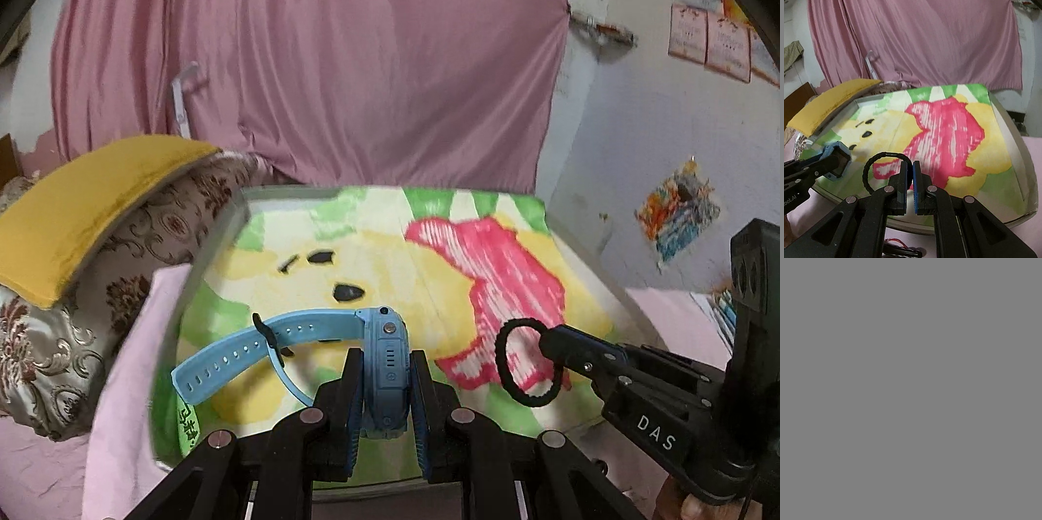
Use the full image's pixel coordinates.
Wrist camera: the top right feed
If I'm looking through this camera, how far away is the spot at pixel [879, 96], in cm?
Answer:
29.7cm
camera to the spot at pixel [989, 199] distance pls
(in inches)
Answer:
3.8in
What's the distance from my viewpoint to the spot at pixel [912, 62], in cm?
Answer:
108.6cm
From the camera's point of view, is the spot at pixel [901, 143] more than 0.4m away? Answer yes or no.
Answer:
no
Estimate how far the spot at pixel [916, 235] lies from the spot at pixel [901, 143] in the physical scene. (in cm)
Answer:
13.5cm
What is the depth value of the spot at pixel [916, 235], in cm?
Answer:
8.9cm
